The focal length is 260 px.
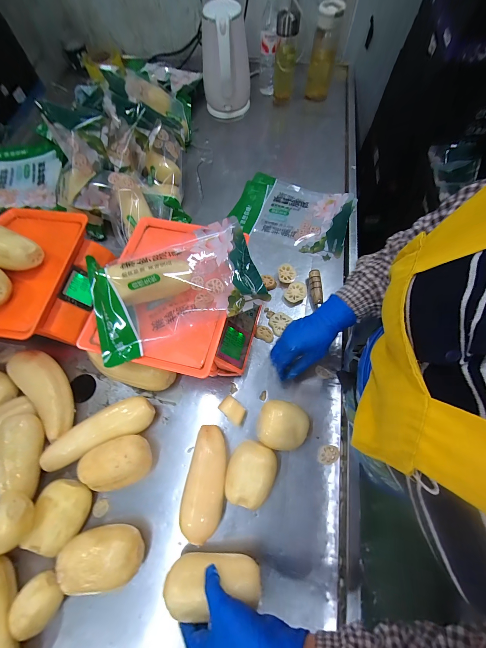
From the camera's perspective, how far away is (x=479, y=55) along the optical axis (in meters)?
0.571

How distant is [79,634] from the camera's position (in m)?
0.370

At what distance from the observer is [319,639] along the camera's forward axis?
27.4cm

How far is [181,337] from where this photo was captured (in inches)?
16.77

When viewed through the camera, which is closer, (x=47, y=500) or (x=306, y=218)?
(x=47, y=500)

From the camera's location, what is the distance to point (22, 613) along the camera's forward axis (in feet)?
1.097

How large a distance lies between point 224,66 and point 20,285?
0.827m

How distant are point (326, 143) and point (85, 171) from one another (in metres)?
0.685

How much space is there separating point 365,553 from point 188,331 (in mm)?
1242

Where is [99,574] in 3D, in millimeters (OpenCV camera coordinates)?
(-202, 353, 347)

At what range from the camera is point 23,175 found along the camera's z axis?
0.767 metres

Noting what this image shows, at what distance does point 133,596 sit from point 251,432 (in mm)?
302

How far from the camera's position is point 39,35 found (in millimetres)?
1098

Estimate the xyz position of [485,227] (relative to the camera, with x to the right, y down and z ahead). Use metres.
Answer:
(0.179, -0.070, 0.192)

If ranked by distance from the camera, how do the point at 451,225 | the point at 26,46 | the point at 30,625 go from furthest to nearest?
1. the point at 26,46
2. the point at 30,625
3. the point at 451,225

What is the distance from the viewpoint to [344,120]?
0.785 metres

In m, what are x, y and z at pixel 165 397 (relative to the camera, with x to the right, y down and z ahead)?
(-0.156, 0.150, 0.507)

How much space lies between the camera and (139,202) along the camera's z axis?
1.991ft

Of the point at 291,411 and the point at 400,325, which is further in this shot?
the point at 291,411

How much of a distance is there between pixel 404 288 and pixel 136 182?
0.651 meters

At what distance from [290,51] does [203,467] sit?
1.144 m

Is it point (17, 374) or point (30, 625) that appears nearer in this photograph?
point (30, 625)

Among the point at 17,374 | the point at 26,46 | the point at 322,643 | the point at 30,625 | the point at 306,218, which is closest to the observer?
the point at 322,643
